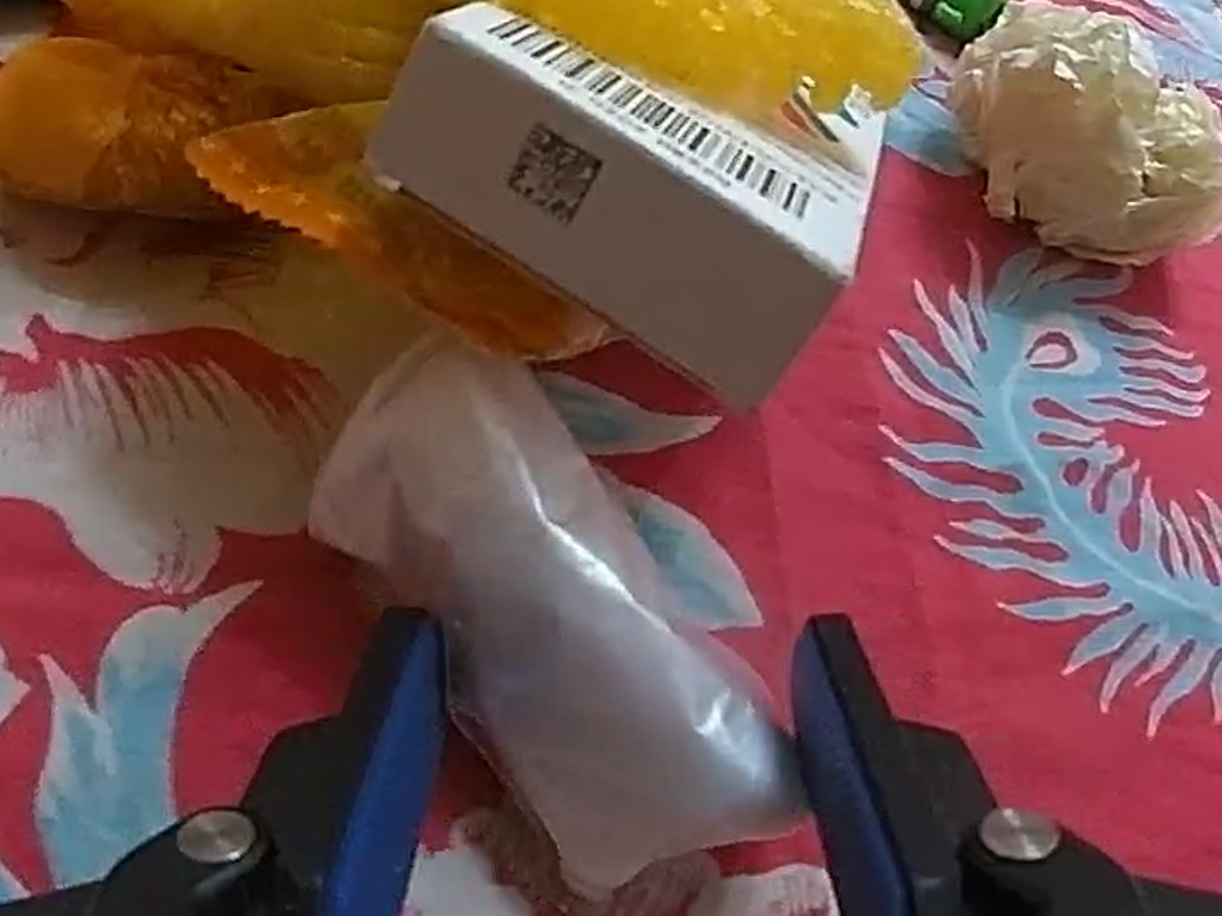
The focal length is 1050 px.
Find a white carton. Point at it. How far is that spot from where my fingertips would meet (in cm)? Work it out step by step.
Where the fingertips would meet: at (624, 644), depth: about 13.1 cm
White carton: at (709, 233), depth: about 9.8 cm
Ahead = object depth - fingertip depth = 9.8 - 13.1 = -3.3 cm
Right of the fingertips: about 0.8 cm
Down from the fingertips: about -4.8 cm
Straight-line distance = sqrt(ahead^2 + right^2 + down^2) = sqrt((-3.3)^2 + 0.8^2 + (-4.8)^2) = 5.9 cm
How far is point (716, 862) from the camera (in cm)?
12.7
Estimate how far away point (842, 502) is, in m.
0.165
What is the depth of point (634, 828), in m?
0.111
